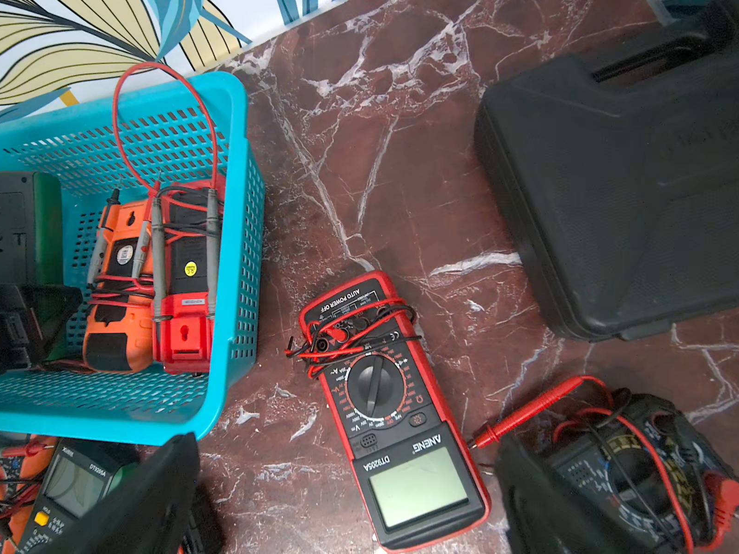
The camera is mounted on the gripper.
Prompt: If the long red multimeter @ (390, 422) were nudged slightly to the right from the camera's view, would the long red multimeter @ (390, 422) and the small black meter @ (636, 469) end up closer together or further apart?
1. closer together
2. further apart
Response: 1.

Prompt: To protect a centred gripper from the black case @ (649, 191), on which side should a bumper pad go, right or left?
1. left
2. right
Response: 2.

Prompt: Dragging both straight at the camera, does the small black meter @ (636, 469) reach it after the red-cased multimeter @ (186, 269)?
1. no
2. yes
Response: 1.

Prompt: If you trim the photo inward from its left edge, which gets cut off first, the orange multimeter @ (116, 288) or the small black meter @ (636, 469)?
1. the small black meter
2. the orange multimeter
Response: 2.

